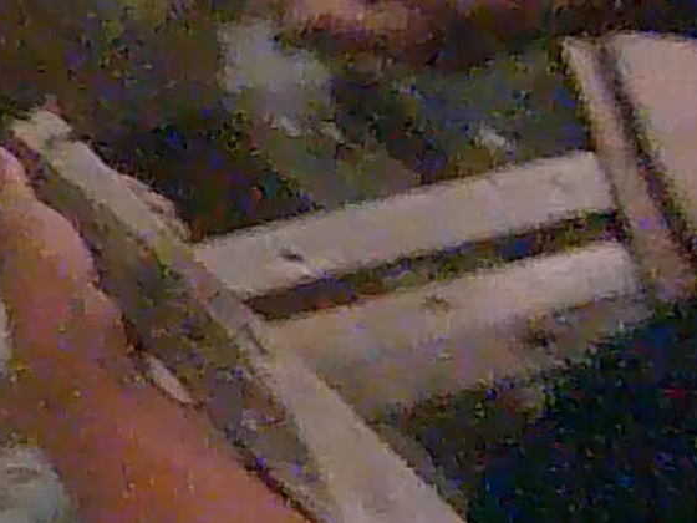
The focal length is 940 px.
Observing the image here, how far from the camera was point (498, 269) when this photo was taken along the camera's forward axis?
62.5 centimetres

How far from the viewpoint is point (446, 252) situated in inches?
24.78

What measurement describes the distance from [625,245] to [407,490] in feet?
0.72

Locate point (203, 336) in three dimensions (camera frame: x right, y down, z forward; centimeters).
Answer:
(-9.1, 4.7, 59.5)

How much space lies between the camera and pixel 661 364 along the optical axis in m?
0.58

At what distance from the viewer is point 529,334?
0.61 metres

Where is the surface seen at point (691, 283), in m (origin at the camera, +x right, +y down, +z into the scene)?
(0.219, 0.014, 0.604)

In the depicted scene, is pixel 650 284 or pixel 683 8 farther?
pixel 683 8

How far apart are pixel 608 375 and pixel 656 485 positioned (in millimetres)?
78

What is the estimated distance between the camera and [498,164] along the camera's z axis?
2.144ft

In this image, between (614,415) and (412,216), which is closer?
(614,415)

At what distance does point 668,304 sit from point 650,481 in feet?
0.40

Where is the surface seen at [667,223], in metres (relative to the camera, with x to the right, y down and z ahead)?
(0.208, -0.025, 0.617)

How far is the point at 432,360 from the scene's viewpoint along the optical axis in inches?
23.67

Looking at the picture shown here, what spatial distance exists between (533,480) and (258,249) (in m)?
0.23

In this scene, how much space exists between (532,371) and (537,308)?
4.4 centimetres

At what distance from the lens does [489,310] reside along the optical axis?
0.61 meters

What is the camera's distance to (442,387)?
0.59 metres

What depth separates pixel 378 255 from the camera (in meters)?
0.63

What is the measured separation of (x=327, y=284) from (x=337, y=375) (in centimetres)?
6.2

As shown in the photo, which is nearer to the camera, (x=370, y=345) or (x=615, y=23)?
(x=370, y=345)
